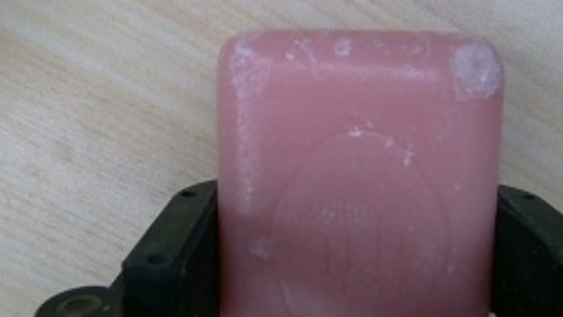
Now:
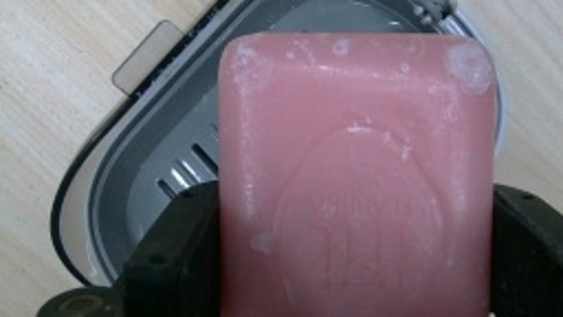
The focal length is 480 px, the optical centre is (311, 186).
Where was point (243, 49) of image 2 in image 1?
moved
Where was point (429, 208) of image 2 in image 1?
moved
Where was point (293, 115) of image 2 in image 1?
moved
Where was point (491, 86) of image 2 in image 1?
moved
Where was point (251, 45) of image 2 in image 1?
moved
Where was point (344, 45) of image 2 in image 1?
moved
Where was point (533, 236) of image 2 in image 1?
on the gripper
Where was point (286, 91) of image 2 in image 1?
moved
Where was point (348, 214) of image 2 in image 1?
moved
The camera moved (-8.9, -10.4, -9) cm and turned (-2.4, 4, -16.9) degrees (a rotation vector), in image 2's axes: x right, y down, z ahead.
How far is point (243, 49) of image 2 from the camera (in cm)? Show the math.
Same point in image 1: it moved, so can't triangulate
Estimated depth ≈ 8.2 cm
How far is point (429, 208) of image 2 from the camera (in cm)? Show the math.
Same point in image 1: it moved, so can't triangulate
Estimated depth ≈ 8.3 cm
